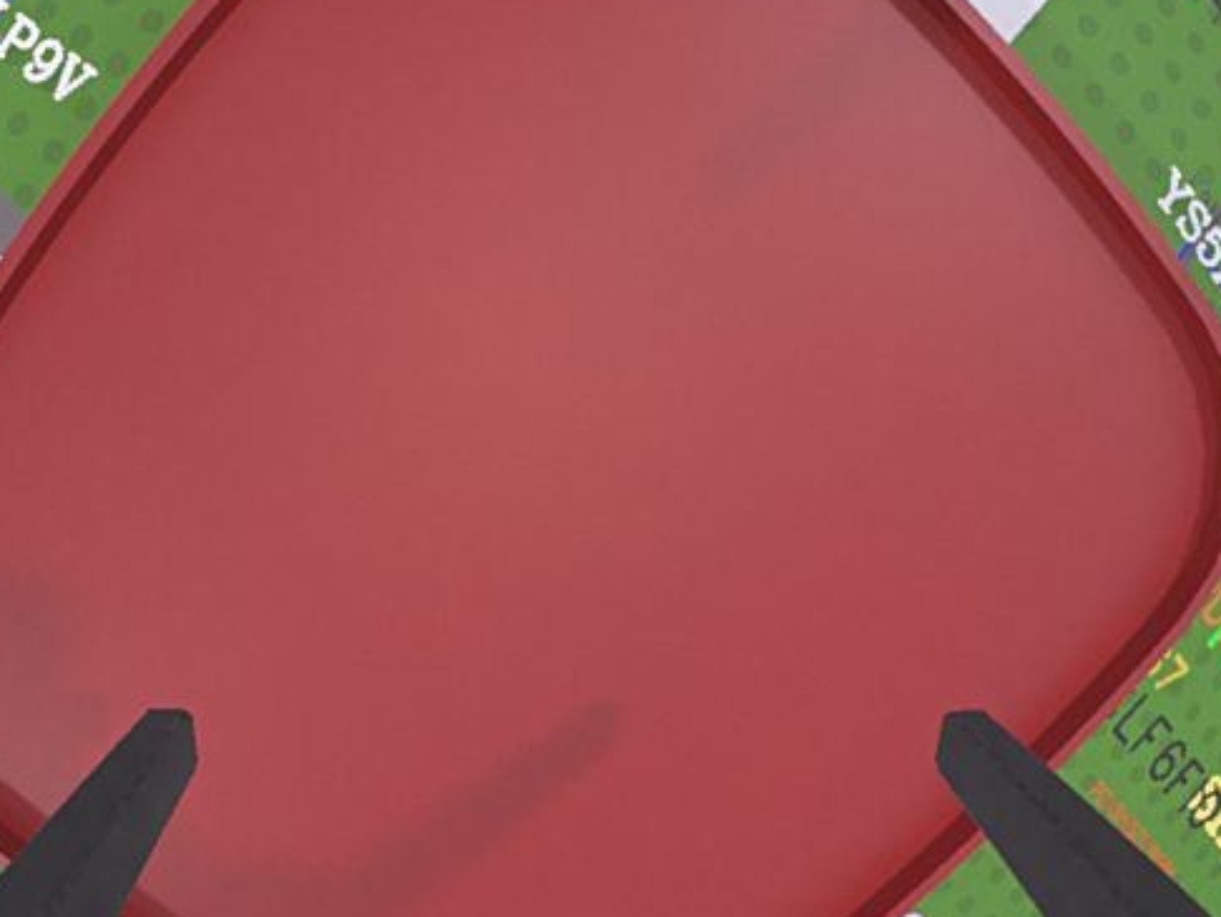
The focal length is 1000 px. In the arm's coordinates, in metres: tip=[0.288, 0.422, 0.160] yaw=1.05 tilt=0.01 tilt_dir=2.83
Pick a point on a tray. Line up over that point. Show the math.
Tray: at (543, 506)
Going straight down, the gripper lands at: (552, 570)
Offset right in the picture: about -0.002 m
Offset up in the picture: about 0.014 m
Picture right, in the arm's axes = (cos(yaw), sin(yaw)) = (cos(1.05), sin(1.05)) = (0.498, 0.867)
Picture up, in the arm's axes = (-sin(yaw), cos(yaw)) = (-0.867, 0.498)
Move = offset right * picture right + offset up * picture up = -0.002 * (0.498, 0.867) + 0.014 * (-0.867, 0.498) = (-0.013, 0.005) m
Goal = tip + move = (0.288, 0.422) + (-0.013, 0.005) = (0.275, 0.427) m
Distance to move = sqrt((-0.013)^2 + 0.005^2) = 0.014 m
Lined up to begin with (within 0.02 m)? 0.014 < 0.02, so yes
